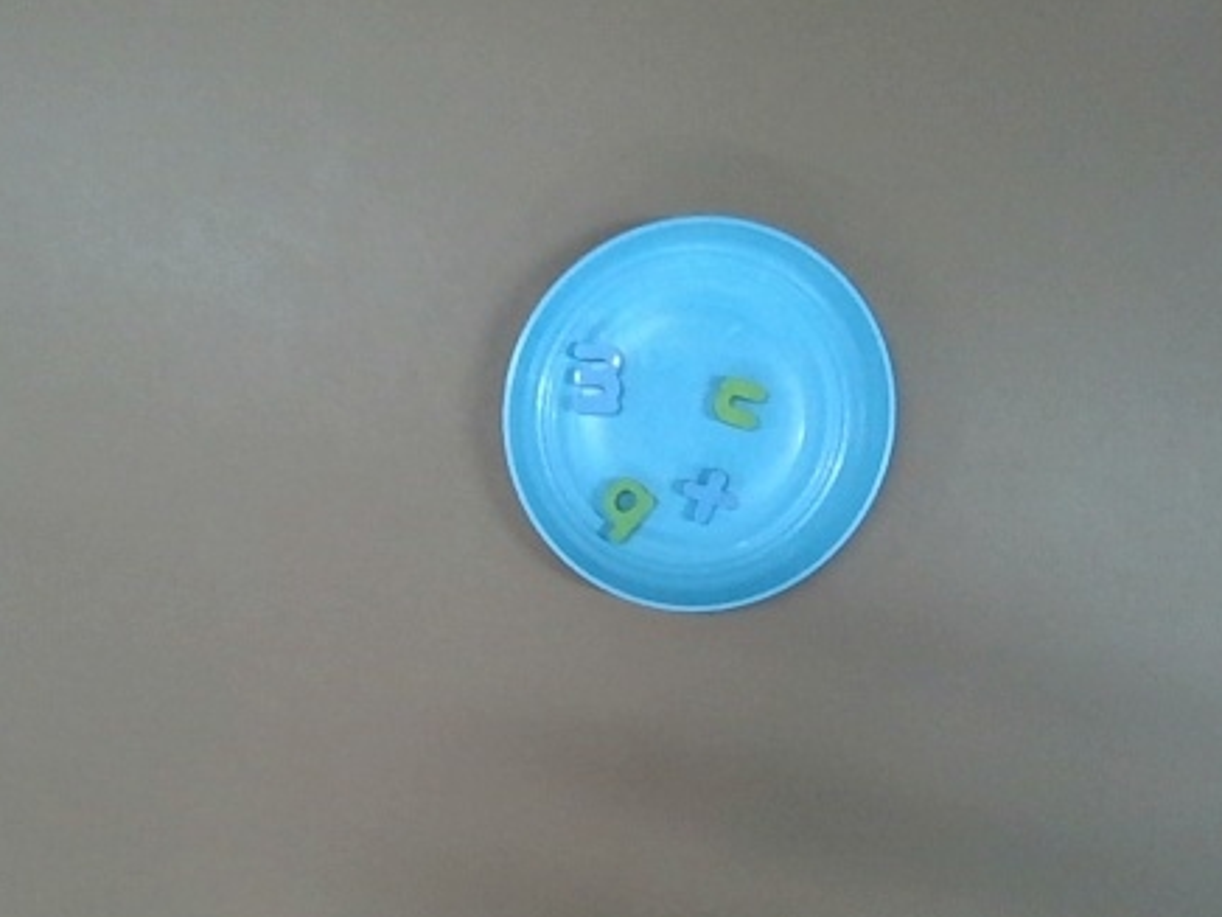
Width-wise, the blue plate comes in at 197 millimeters.
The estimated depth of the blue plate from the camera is 573 millimeters.
